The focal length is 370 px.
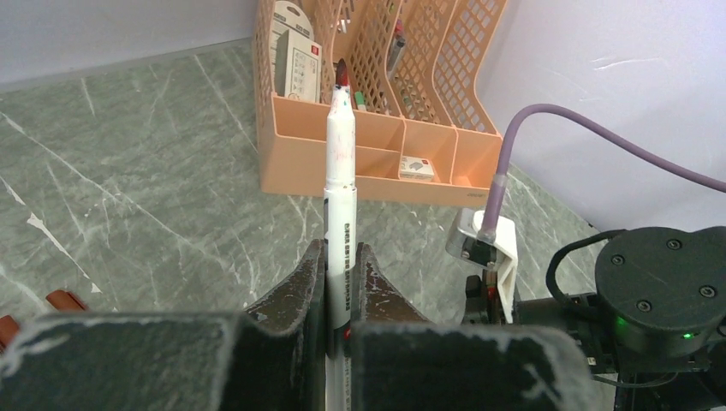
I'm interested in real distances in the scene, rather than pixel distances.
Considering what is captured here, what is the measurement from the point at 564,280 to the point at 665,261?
363 millimetres

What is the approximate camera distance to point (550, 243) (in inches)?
22.07

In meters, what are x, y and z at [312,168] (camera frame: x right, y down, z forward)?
(-0.055, -0.043, 0.406)

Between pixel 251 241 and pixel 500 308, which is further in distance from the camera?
pixel 251 241

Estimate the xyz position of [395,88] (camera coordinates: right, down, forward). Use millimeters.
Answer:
(59, -209, 648)

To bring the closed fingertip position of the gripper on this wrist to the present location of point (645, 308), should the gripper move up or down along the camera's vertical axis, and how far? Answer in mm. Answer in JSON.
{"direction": "down", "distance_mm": 33}

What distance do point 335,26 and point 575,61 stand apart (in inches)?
15.31

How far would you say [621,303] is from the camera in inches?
7.46

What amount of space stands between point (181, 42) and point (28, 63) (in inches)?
7.19

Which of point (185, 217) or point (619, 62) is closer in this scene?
point (185, 217)

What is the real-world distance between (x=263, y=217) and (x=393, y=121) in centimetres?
19.4

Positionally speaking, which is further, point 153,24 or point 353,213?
point 153,24

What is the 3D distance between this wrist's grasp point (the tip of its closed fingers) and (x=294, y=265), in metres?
0.24

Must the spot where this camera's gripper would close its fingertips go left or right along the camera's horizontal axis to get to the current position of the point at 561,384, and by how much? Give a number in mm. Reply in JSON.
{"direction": "right", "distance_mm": 23}

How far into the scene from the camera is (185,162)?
409 millimetres

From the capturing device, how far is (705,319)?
0.17 metres

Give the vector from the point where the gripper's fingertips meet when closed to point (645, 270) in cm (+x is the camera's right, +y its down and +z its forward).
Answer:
(15.5, 1.5, 4.4)

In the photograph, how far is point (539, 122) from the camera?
25.83 inches

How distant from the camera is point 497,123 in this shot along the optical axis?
2.299ft

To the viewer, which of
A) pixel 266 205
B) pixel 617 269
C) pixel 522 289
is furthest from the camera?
pixel 522 289

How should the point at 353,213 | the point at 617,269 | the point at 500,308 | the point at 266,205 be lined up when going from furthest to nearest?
1. the point at 266,205
2. the point at 500,308
3. the point at 617,269
4. the point at 353,213

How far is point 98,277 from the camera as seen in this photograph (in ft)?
1.00

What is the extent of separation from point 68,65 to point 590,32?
71.3 cm

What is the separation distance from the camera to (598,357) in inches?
9.73

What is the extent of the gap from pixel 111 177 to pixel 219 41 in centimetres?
31.3

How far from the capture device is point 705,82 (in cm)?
50.8

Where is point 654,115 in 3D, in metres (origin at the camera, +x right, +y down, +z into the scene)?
(0.446, -0.141, 0.557)
